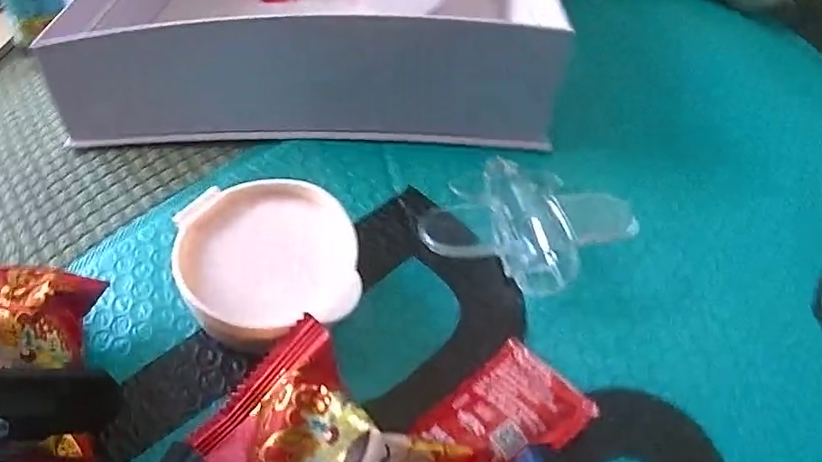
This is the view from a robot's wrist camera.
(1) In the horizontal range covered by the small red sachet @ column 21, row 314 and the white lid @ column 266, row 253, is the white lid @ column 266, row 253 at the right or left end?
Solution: right
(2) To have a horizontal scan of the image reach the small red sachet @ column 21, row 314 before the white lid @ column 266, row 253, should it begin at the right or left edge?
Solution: left
